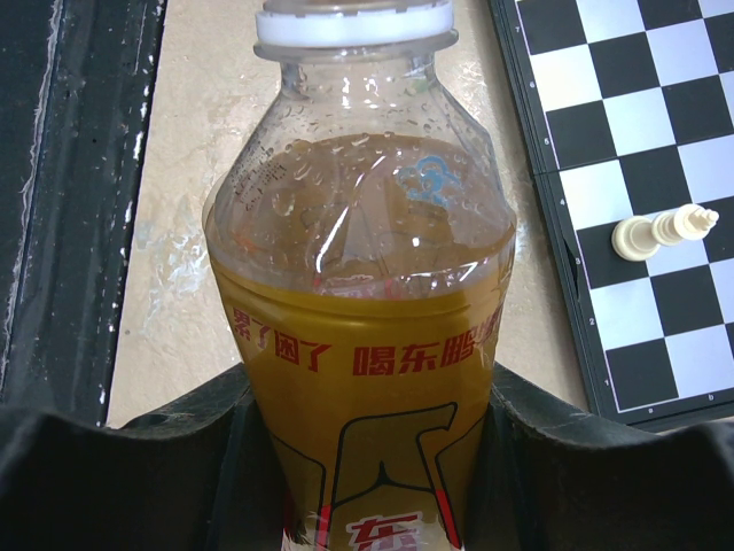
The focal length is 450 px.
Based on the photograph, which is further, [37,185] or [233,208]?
[37,185]

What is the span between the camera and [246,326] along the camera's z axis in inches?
2.95

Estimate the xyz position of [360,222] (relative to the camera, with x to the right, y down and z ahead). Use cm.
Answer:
(-0.2, -0.9, 6.6)

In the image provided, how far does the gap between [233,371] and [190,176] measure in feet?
0.718

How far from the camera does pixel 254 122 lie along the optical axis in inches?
11.29

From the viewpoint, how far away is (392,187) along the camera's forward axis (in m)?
0.067

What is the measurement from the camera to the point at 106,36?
0.942 feet

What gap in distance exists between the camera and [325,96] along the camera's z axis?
0.223ft

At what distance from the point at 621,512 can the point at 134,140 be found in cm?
32.0

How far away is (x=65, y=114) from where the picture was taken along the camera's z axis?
0.283 meters

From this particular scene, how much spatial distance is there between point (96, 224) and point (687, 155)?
1.180 feet

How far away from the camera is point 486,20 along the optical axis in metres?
0.288

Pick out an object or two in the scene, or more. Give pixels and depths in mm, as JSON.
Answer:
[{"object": "bottle", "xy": [361, 344], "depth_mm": 67}, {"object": "cap", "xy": [353, 23], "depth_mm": 59}]

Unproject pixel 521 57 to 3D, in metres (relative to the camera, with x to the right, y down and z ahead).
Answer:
(0.087, -0.134, 0.267)

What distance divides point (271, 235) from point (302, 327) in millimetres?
15

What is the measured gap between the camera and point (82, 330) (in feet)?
0.904

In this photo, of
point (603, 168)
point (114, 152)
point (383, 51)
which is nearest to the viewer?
point (383, 51)
